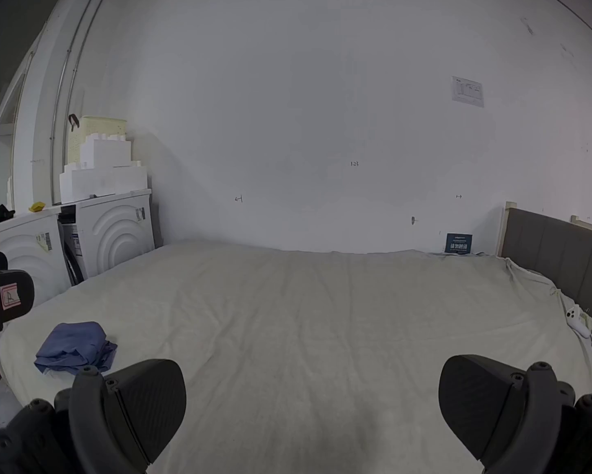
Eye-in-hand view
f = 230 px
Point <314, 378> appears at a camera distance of 39.5 cm.
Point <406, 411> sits 29.4 cm from the camera.
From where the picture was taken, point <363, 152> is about 113.6 cm away.
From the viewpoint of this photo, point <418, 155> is 108.1 cm away.
